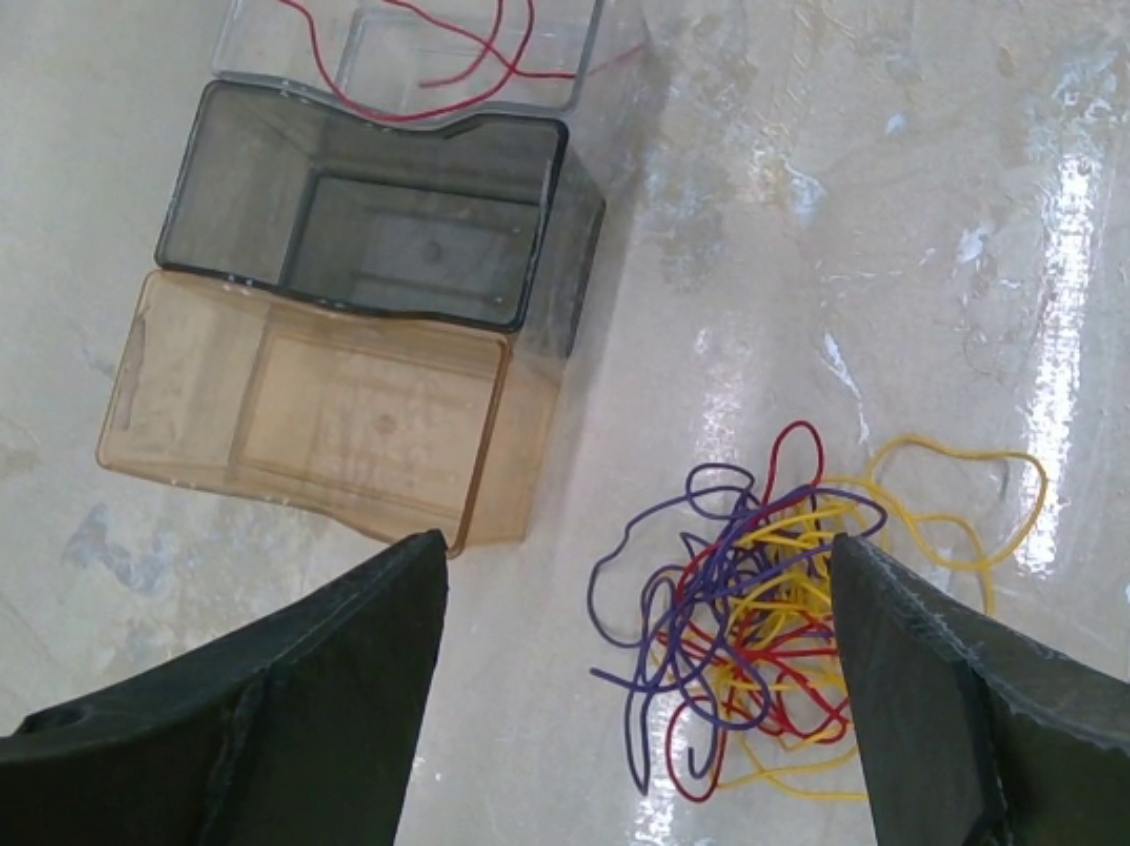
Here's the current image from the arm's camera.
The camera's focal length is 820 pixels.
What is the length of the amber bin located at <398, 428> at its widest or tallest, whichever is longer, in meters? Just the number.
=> 0.167
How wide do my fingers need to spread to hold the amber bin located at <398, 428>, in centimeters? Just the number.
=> 8.9
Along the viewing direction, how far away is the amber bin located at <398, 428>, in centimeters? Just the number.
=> 36.1
